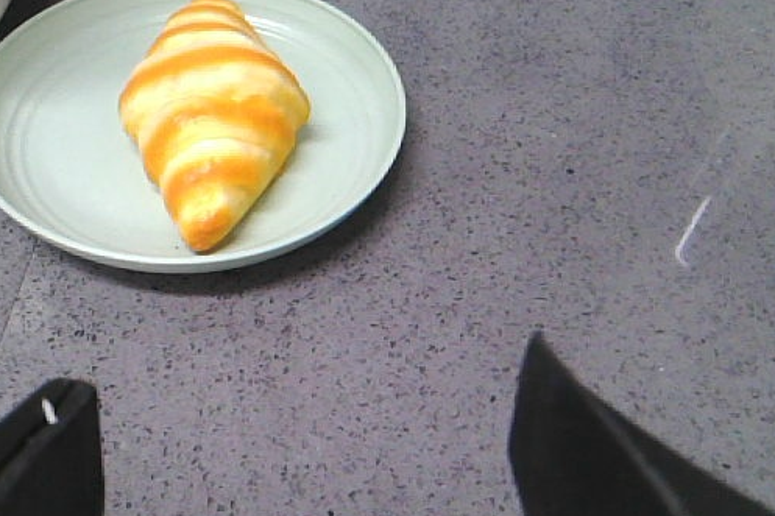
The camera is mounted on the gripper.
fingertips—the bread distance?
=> about 216 mm
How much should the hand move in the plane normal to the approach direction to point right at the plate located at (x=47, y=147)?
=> left 115 mm; down 23 mm
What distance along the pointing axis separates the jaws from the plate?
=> about 245 mm
